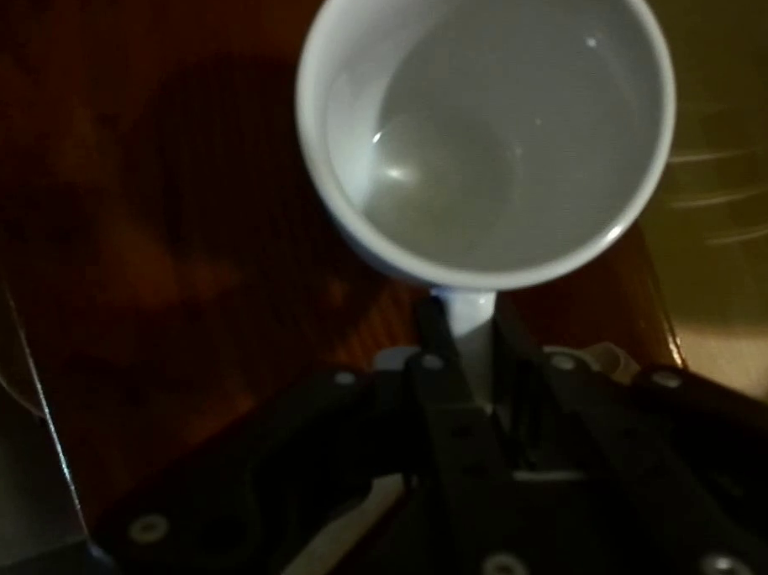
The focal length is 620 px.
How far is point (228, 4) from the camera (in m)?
0.27
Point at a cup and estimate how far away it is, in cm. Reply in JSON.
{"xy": [517, 105], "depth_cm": 17.3}
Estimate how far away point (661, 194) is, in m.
0.38
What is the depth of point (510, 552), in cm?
7.0
